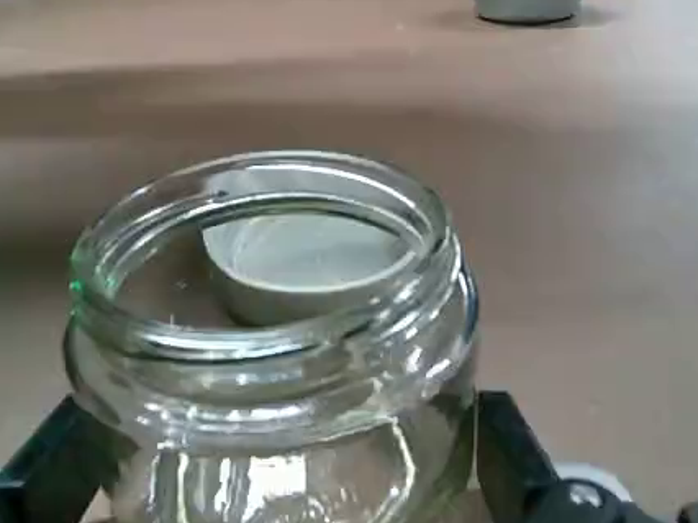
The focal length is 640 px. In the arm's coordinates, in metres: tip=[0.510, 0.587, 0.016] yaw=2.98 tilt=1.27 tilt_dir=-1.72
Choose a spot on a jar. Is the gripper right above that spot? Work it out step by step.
Jar: at (279, 436)
Where the gripper would land: (301, 449)
Error right in the picture ≈ 0.002 m
Error up in the picture ≈ -0.038 m (as if seen from straight overhead; perspective puts the point's pixel above the landing spot)
Picture right, in the arm's axes = (cos(yaw), sin(yaw)) = (cos(2.98), sin(2.98)) = (-0.987, 0.161)
Picture up, in the arm's axes = (-sin(yaw), cos(yaw)) = (-0.161, -0.987)
Move = error right × picture right + error up × picture up = 0.002 × (-0.987, 0.161) + (-0.038) × (-0.161, -0.987) = (0.004, 0.038) m
Goal = tip + move = (0.510, 0.587) + (0.004, 0.038) = (0.514, 0.625) m
Distance to move = √(0.004² + 0.038²) = 0.038 m
Lined up (within 0.02 m)? 0.038 ≥ 0.02, so no
